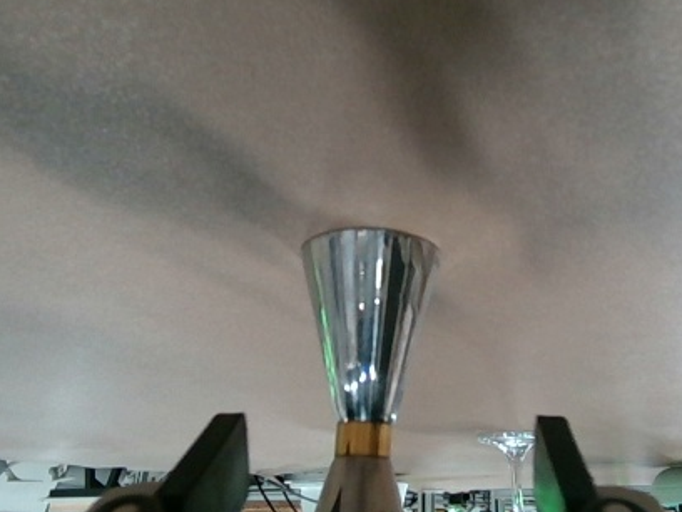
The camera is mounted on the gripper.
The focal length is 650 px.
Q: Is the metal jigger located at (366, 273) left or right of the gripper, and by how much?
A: 0.2in left
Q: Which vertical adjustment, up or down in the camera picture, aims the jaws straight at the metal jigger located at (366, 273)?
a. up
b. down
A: a
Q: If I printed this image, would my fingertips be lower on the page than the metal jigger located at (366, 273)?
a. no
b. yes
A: b
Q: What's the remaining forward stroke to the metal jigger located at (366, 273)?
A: 0.3in
